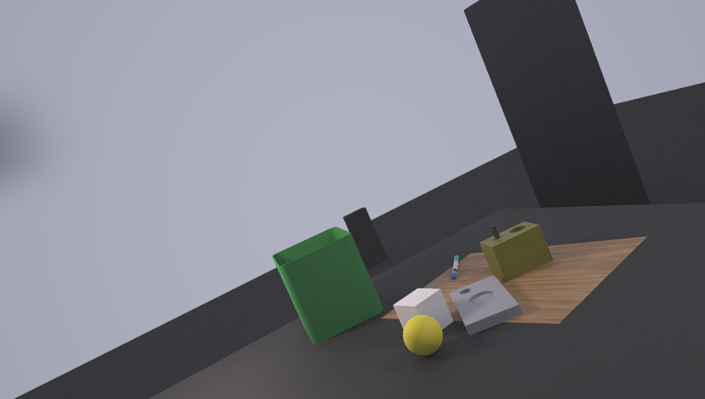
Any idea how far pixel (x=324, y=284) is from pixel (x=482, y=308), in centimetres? about 26.4 centimeters
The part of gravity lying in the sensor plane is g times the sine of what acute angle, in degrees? about 83°
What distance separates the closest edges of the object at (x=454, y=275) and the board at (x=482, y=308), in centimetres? about 8.5 centimeters
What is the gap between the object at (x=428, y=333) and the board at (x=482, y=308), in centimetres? about 2.9 centimeters
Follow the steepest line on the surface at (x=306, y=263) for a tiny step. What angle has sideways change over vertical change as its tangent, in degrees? about 0°
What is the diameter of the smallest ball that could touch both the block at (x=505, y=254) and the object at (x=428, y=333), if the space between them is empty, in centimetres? about 15.7 centimeters
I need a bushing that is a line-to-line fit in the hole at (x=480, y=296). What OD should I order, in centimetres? about 3.4 centimeters
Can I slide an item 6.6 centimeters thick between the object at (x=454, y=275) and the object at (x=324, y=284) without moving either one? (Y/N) Y
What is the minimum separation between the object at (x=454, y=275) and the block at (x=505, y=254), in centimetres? about 7.0 centimeters
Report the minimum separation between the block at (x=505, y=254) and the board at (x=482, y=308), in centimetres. about 0.8 centimeters
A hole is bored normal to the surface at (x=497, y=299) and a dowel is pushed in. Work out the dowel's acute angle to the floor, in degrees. about 89°
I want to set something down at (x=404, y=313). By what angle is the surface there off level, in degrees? about 90°
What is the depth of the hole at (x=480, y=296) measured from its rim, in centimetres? about 0.4 centimeters
